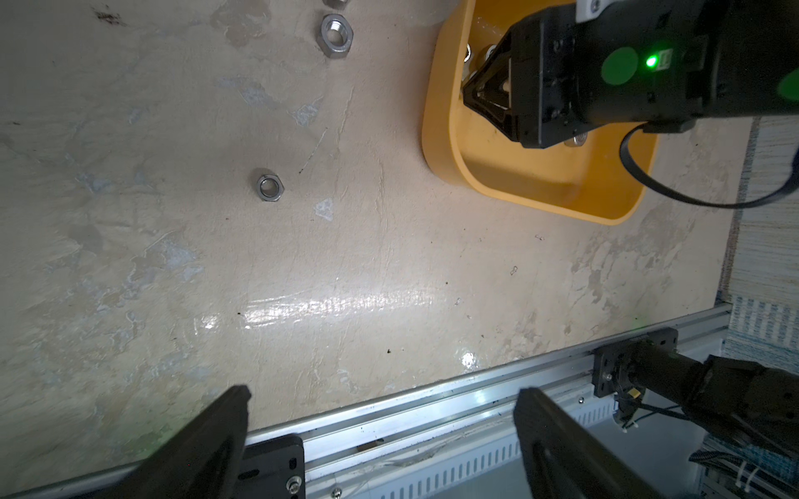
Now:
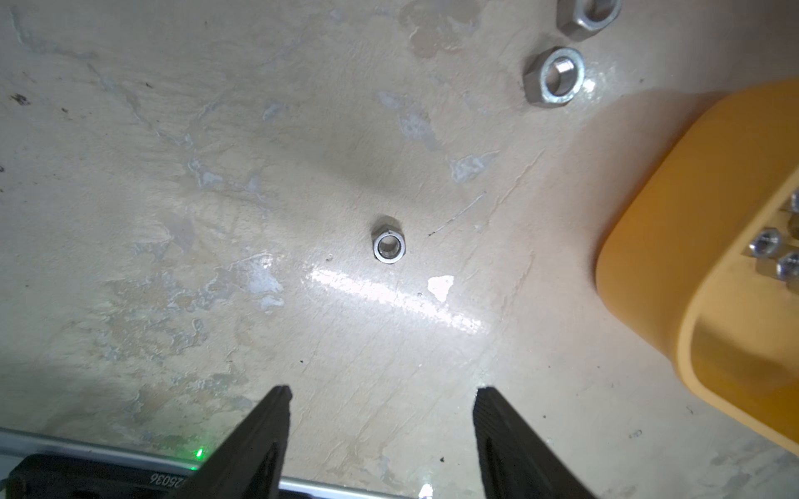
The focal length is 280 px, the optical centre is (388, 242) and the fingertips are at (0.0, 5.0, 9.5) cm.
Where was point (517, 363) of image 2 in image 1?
[408, 248]
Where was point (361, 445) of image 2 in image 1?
[319, 368]
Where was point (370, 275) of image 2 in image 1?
[267, 219]
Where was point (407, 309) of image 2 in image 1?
[307, 236]
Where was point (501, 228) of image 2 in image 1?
[349, 150]
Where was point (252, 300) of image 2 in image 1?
[175, 275]
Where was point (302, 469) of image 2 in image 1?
[277, 413]
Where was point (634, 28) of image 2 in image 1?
out of view
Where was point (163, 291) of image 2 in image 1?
[88, 298]
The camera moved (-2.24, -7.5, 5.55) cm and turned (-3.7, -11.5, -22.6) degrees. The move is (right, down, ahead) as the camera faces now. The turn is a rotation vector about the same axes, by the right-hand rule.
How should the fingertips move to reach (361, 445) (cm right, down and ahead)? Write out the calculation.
Same point in image 1: (319, 368)
Lens distortion: small
Without the rotation = (319, 368) rotated by (3.7, 11.5, 22.6) degrees = (340, 319)
Disparity in y = 319 - 445 = -126 px
Pixels from centre = 319 - 242 = 77 px
Depth = (focal length * move down - pixels from centre * move ahead) / disparity = (280 * (-7.5) - 77 * 5.55) / (-126) = (-2100 - 427.35) / (-126) = -2527.35 / (-126) = 20.1 cm
Right of the camera ~ -1.9 cm
Down from the camera ~ 13.7 cm
Offset = (right, down, depth) - fingertips = (-1.9, 13.7, 20.1) - (0.0, 5.0, 9.5) = (-1.9, 8.7, 10.6) cm
Between the fingers? no
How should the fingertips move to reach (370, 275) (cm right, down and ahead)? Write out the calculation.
Same point in image 1: (267, 219)
Lens distortion: small
Without the rotation = (267, 219) rotated by (3.7, 11.5, 22.6) degrees = (347, 171)
Disparity in y = 171 - 275 = -104 px
Pixels from centre = 171 - 242 = -71 px
Depth = (focal length * move down - pixels from centre * move ahead) / disparity = (280 * (-7.5) - (-71) * 5.55) / (-104) = (-2100 - (-394.05)) / (-104) = -1705.95 / (-104) = 16.4 cm
Right of the camera = (x - centre x) * depth / focal length = (370 - 388) * 16.4 / 280 = -1.1 cm
Down from the camera = (y - centre y) * depth / focal length = (275 - 242) * 16.4 / 280 = 1.9 cm
Offset = (right, down, depth) - fingertips = (-1.1, 1.9, 16.4) - (0.0, 5.0, 9.5) = (-1.1, -3.1, 6.9) cm
Between the fingers? no
